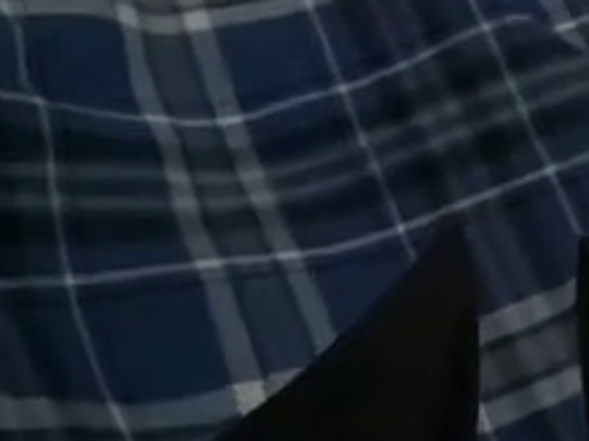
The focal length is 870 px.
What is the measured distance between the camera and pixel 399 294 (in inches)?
3.42

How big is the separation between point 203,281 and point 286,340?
0.92 inches

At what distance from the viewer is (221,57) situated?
0.224 metres

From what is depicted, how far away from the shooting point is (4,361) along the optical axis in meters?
0.203

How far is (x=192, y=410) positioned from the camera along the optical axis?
200mm

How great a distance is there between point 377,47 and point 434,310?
0.146m

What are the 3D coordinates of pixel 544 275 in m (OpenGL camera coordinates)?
(0.057, -0.013, -0.197)

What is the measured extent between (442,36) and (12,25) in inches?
4.22

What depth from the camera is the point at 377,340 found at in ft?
0.250

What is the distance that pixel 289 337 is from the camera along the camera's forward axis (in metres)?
0.203

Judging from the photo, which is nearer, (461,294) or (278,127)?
(461,294)

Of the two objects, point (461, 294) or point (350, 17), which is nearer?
point (461, 294)

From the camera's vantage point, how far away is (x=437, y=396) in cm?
6.9

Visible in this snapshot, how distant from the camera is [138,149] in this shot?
21.8cm

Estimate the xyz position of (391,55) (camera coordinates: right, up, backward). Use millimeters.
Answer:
(25, 42, -218)

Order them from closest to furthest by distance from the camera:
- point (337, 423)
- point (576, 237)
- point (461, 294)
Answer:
point (337, 423) < point (461, 294) < point (576, 237)

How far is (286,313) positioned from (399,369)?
0.135 m

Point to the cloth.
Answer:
[520,315]
